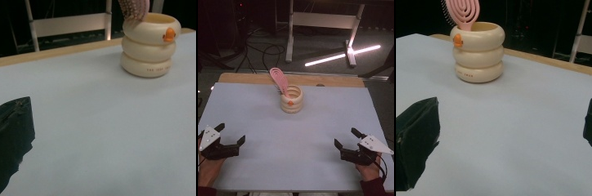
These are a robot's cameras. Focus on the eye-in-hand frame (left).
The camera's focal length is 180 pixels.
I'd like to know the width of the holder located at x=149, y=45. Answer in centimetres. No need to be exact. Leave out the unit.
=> 10
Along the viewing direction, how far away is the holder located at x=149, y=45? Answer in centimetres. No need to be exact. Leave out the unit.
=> 30
